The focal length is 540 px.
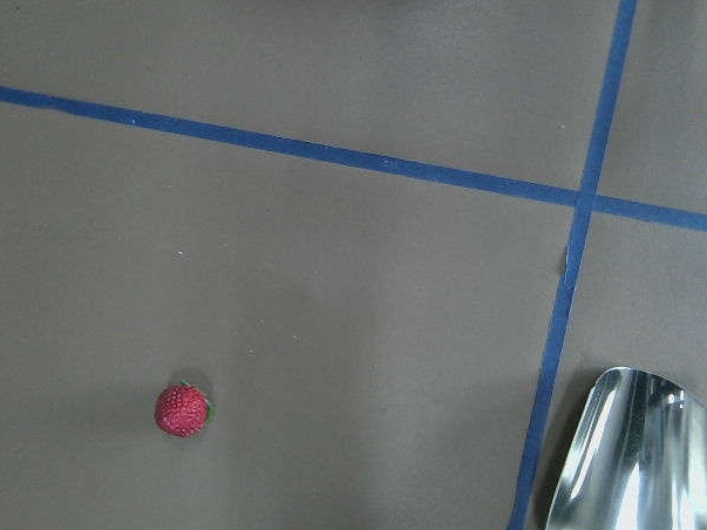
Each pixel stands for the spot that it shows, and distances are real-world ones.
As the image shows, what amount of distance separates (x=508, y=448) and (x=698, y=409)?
10.9cm

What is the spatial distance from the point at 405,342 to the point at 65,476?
0.240m

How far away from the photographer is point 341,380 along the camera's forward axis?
0.339 metres

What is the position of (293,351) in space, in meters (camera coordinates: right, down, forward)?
(-0.038, 0.054, 0.341)

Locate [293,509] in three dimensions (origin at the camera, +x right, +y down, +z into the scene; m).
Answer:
(-0.038, 0.155, 0.342)

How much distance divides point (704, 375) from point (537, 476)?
4.55 inches

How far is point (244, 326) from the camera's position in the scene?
0.343 m

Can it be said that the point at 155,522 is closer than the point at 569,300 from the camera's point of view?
No

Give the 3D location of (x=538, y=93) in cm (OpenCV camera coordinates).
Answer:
(11.1, -10.3, 32.7)

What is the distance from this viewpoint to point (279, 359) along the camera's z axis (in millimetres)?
342

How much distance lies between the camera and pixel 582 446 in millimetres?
313

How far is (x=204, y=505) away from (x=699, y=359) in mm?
318

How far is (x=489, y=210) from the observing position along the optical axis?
0.330 meters

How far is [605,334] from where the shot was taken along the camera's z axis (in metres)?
0.326

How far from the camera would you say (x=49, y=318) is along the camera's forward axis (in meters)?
0.353

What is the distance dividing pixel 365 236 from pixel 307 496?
0.168 meters

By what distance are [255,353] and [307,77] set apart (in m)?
0.176

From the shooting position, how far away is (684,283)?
0.323 metres

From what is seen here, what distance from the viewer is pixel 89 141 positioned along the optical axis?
349 mm

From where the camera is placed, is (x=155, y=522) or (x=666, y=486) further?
(x=155, y=522)
